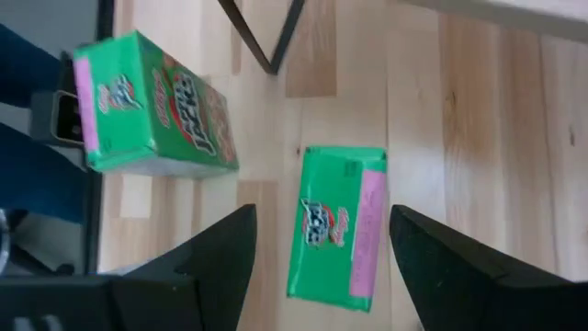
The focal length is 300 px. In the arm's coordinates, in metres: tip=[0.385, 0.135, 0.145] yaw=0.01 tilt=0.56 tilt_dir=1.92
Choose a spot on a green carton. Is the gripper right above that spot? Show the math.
Green carton: at (336, 234)
Where the gripper would land: (329, 217)
Error right in the image ~ 0.003 m
Error up in the image ~ -0.007 m
Image right, in the arm's axes = (cos(yaw), sin(yaw)) = (cos(0.01), sin(0.01)) = (1.000, 0.010)
Image up, in the arm's axes = (-sin(yaw), cos(yaw)) = (-0.010, 1.000)
Move = error right * image right + error up * image up = 0.003 * (1.000, 0.010) + (-0.007) * (-0.010, 1.000) = (0.003, -0.007) m
Target = tip + move = (0.385, 0.135) + (0.003, -0.007) = (0.388, 0.128) m
Distance to move = sqrt(0.003**2 + (-0.007)**2) = 0.008 m
Lined up (within 0.02 m)? 0.008 < 0.02, so yes
